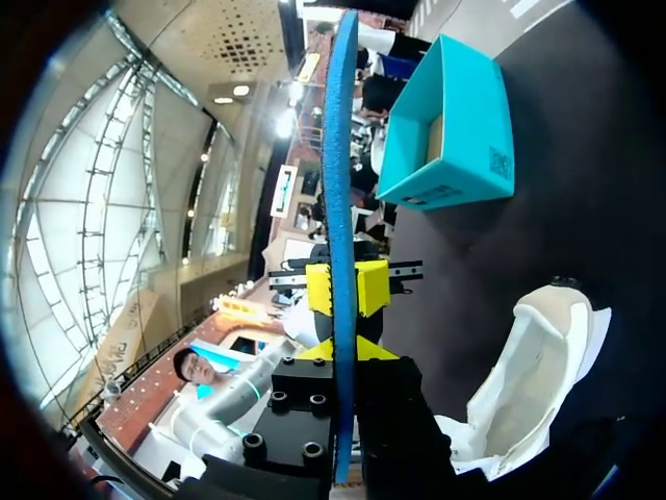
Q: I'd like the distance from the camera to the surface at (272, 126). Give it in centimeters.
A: 536.5
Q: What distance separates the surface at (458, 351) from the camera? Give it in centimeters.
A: 33.2
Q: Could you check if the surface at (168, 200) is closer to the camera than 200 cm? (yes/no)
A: no
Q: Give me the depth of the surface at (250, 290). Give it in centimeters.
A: 651.7
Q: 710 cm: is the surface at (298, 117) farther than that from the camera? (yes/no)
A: no
